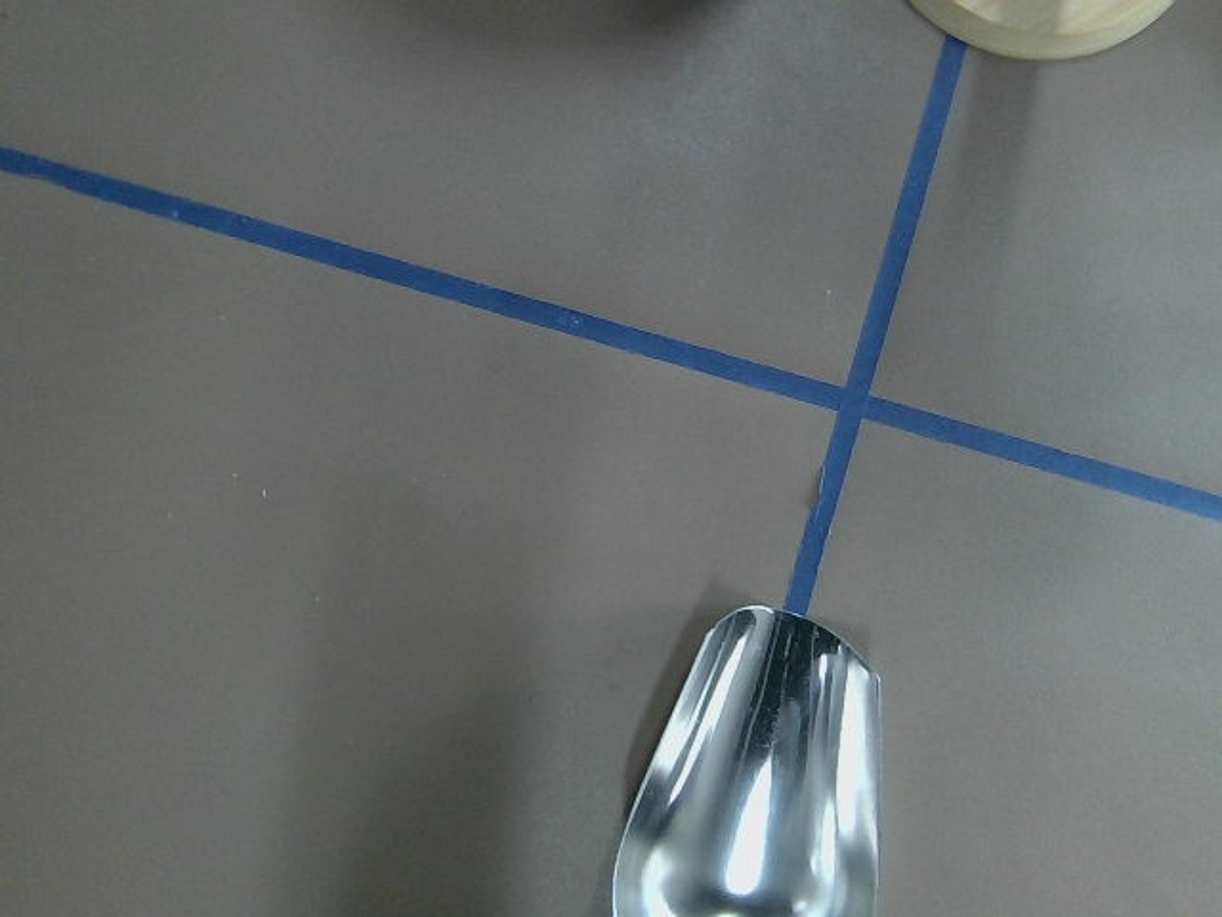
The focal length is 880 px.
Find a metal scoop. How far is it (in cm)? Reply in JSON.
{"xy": [753, 822], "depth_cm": 32.9}
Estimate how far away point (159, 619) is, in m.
0.351
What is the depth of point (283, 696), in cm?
35.1
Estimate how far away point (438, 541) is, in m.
0.355
